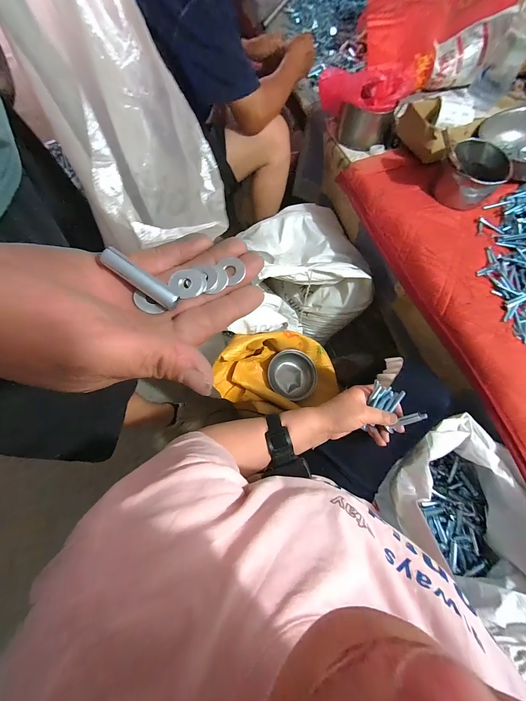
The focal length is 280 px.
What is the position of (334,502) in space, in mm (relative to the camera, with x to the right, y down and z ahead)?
(71, 153, 277)

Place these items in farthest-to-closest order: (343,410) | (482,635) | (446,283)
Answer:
1. (446,283)
2. (343,410)
3. (482,635)

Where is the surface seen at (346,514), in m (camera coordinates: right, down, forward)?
(0.081, 0.159, 0.269)

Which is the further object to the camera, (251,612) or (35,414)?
(35,414)

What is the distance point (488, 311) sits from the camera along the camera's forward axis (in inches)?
20.71

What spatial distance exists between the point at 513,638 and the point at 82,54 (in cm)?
91.8

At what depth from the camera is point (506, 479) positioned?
464 millimetres

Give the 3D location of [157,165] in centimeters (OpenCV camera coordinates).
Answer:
(-14.9, -26.0, 38.9)

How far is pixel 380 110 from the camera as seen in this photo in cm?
66.1

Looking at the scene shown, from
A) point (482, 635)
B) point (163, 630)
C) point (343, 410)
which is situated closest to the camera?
point (163, 630)

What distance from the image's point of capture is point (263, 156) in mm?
807

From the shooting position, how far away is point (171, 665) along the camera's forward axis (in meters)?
0.14

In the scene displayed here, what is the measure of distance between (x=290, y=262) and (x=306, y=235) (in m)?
0.09

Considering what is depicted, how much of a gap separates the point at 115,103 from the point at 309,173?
786mm

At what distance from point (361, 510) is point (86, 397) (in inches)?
15.97

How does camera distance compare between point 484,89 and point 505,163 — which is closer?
point 505,163

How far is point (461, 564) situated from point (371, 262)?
720mm

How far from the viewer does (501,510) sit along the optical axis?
493mm

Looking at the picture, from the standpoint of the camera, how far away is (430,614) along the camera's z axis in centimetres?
22.2

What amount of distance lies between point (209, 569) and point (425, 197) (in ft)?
2.68

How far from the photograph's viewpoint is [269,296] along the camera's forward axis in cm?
73.7

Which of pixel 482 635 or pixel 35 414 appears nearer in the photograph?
pixel 482 635

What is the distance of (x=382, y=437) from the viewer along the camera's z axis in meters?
0.42
